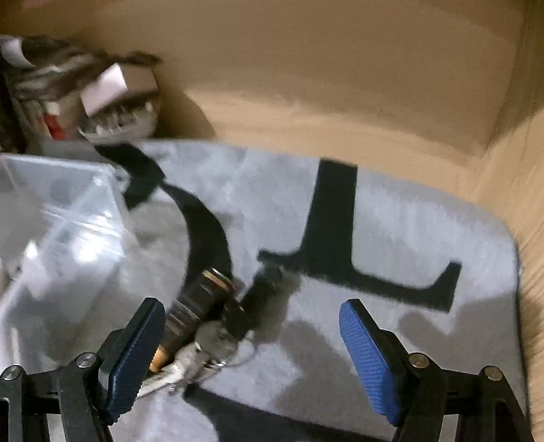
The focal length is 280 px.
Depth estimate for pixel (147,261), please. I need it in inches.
Roughly 7.9 inches.

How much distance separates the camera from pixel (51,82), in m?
Roughly 0.216 meters.

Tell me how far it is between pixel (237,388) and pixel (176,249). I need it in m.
Roughly 0.115 meters.

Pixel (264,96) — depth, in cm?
Roughly 31.5 centimeters.

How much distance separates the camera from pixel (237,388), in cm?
Roughly 14.3 centimeters.

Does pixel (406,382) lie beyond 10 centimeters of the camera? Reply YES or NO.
NO.

